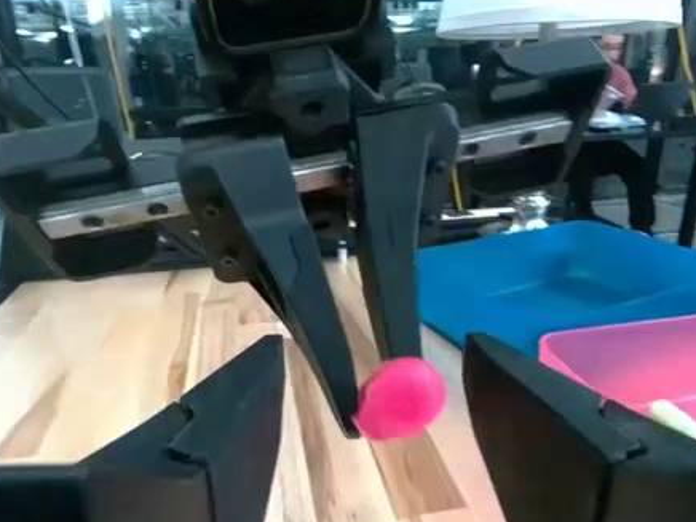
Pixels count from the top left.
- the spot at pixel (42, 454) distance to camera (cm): 34
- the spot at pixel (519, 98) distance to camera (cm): 17
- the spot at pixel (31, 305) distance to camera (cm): 57
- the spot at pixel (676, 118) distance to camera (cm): 253
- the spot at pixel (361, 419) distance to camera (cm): 12
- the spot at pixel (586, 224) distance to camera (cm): 61
